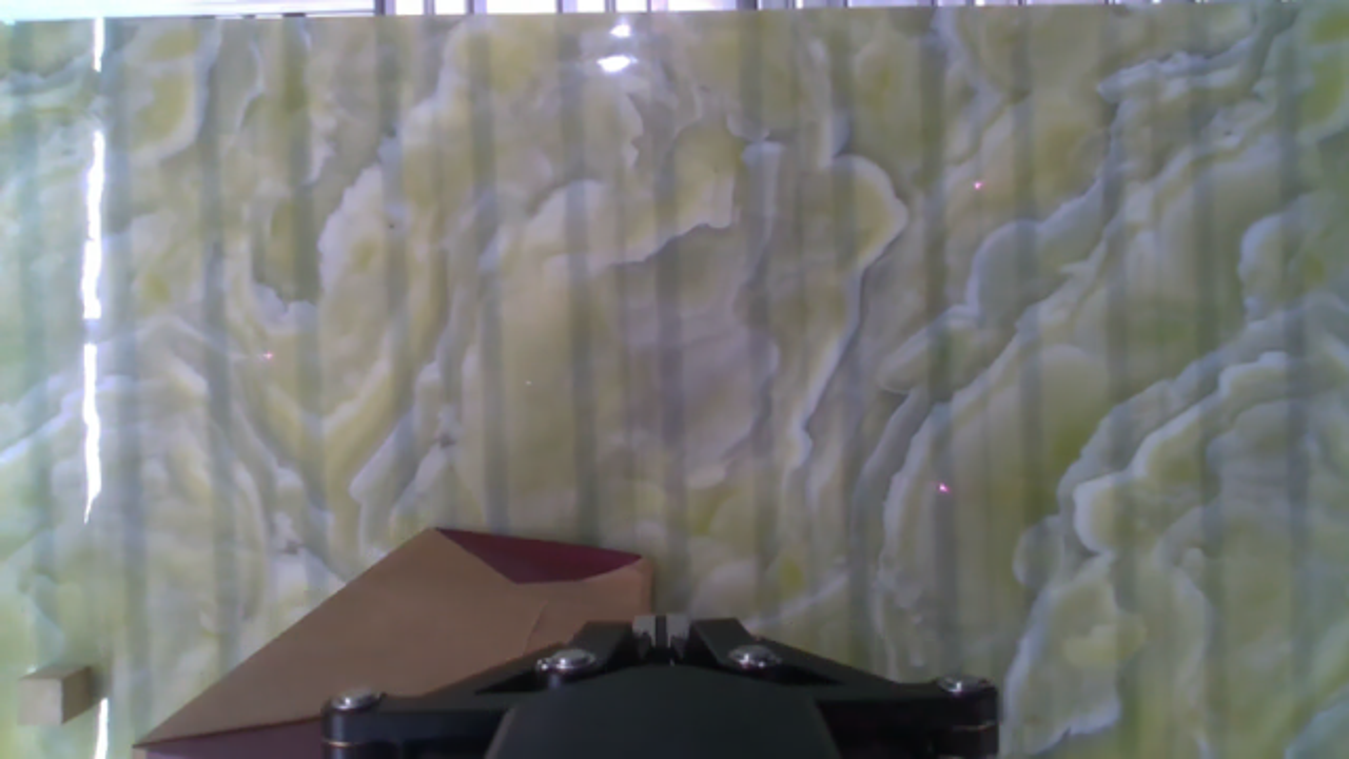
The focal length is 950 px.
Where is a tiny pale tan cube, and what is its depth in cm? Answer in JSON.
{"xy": [57, 686], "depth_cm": 40.9}
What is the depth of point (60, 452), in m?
0.420
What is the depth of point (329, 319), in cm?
42.2
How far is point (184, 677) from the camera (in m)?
0.423
